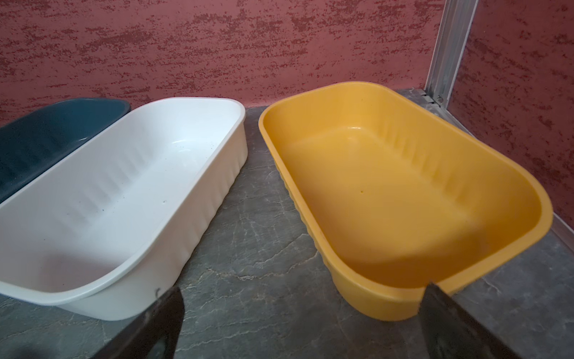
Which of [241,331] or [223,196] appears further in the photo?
[223,196]

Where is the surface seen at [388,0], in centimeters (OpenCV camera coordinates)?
(16.0, -26.5, 35.9)

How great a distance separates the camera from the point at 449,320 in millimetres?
76

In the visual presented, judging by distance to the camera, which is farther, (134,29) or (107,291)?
(134,29)

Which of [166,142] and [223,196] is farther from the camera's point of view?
[166,142]

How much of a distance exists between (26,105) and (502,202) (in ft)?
2.388

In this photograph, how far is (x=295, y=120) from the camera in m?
0.310

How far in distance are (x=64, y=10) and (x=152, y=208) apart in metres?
0.333

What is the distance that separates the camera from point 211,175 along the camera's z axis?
0.768 ft

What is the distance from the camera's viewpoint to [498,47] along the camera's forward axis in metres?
0.311

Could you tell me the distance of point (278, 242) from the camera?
23.7 cm

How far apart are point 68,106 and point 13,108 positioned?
0.662 feet

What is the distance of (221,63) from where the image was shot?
1.365 feet

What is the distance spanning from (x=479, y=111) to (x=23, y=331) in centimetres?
57.9

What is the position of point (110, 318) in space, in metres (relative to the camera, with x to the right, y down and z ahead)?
(-0.128, 0.094, 0.189)

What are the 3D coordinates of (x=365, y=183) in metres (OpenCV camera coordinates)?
(0.088, 0.003, 0.265)

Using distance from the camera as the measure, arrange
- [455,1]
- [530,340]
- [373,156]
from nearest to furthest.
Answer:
[530,340] < [373,156] < [455,1]

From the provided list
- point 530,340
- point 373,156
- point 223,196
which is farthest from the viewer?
point 373,156

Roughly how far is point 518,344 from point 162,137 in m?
0.413

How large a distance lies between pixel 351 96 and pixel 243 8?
0.216m

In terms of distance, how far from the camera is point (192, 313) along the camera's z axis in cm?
20.3

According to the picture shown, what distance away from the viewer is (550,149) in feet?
0.869

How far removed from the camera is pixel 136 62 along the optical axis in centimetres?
41.4
